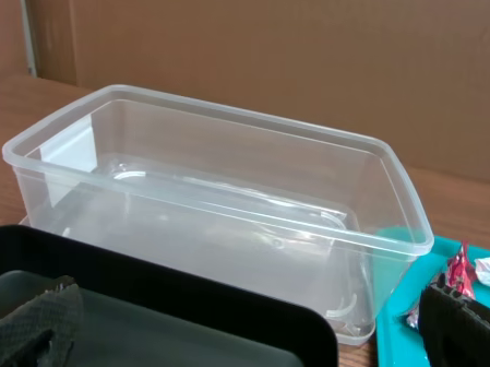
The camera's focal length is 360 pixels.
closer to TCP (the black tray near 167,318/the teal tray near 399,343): the black tray
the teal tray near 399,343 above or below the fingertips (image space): below
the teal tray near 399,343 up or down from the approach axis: down
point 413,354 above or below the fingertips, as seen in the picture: below
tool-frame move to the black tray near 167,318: left: 2.5 inches, down: 5.7 inches, forward: 4.7 inches
